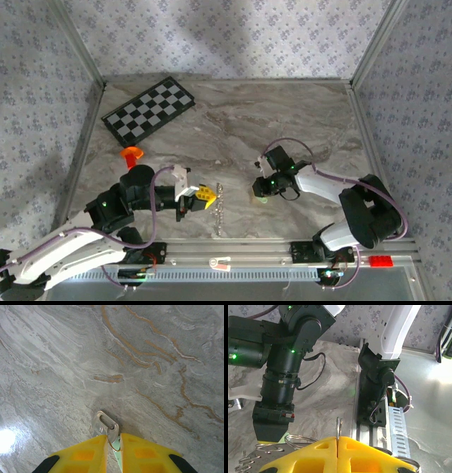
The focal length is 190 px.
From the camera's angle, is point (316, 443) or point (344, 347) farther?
point (344, 347)

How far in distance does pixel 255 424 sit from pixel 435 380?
1.808ft

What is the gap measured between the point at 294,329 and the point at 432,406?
436 mm

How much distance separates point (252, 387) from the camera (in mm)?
319

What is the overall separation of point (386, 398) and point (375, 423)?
10.5cm

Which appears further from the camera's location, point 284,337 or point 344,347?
point 344,347

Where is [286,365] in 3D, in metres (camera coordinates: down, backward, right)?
(-0.035, -0.285, -0.081)

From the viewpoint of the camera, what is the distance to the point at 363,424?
458 mm

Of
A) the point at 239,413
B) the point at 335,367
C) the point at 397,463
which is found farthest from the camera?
the point at 335,367

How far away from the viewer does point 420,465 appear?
0.405 metres

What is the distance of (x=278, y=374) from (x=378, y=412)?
281 millimetres

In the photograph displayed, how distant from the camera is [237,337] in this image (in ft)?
0.817

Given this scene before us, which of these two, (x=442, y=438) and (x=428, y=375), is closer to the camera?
(x=442, y=438)

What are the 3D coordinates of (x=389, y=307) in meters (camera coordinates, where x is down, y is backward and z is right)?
(-0.154, -0.357, 0.095)

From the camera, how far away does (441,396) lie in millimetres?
570

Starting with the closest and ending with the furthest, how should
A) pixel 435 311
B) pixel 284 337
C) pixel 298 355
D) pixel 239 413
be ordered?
pixel 284 337
pixel 298 355
pixel 239 413
pixel 435 311

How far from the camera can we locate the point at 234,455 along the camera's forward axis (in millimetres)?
360

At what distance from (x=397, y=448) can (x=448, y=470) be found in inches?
4.15

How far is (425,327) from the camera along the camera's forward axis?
2.299 ft

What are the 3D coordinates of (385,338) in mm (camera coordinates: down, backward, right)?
(-101, -381, 91)

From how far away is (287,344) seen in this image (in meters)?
0.270

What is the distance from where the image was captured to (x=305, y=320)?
0.255m

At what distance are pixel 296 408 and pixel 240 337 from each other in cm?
24.2
